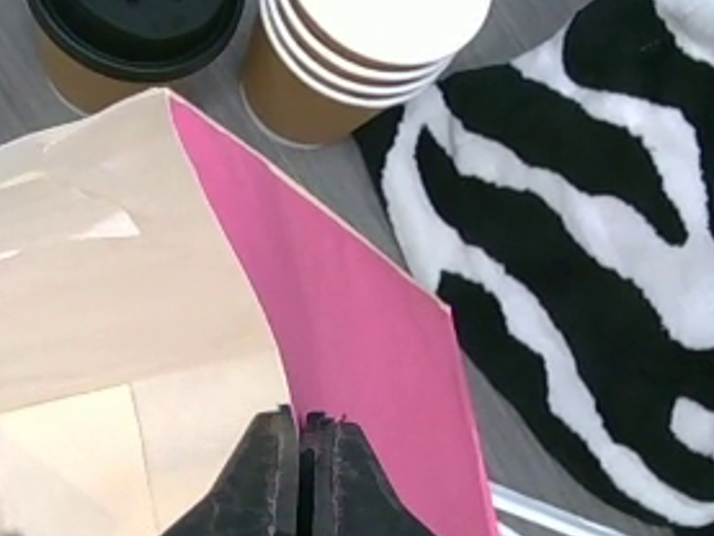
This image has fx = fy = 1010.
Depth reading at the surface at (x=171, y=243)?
8.3 in

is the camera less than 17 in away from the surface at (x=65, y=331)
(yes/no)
yes

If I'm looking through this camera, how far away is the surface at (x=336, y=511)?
4.0 in

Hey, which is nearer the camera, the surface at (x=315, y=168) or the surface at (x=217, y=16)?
the surface at (x=217, y=16)

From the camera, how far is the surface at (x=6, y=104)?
18.5 in

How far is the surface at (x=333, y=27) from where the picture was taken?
15.4 in

